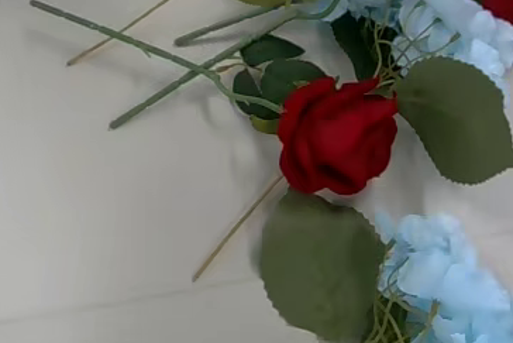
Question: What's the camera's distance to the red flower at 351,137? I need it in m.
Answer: 0.351

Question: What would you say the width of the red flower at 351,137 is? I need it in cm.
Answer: 7.8

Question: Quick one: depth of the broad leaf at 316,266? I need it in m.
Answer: 0.377

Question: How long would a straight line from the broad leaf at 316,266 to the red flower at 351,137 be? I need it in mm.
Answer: 94

